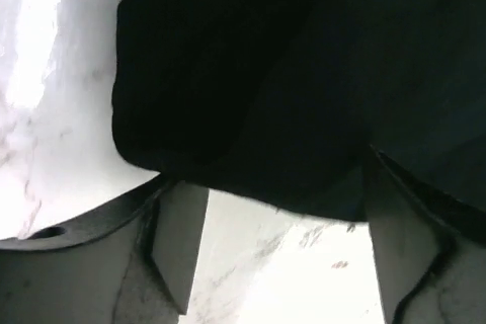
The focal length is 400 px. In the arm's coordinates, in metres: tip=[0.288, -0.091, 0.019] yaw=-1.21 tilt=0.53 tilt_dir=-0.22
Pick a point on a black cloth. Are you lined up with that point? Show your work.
Black cloth: at (427, 26)
Where the gripper would land: (283, 158)
Error right in the picture ≈ 0.057 m
Error up in the picture ≈ 0.045 m
Picture right, in the arm's axes = (cos(yaw), sin(yaw)) = (cos(-1.21), sin(-1.21)) = (0.353, -0.936)
Picture up, in the arm's axes = (-sin(yaw), cos(yaw)) = (0.936, 0.353)
Move = error right * picture right + error up * picture up = 0.057 * (0.353, -0.936) + 0.045 * (0.936, 0.353) = (0.062, -0.037) m
Target = tip + move = (0.288, -0.091) + (0.062, -0.037) = (0.350, -0.128) m
Length of the move = sqrt(0.062^2 + (-0.037)^2) = 0.072 m
Lined up (within 0.02 m)? 0.072 >= 0.02, so no
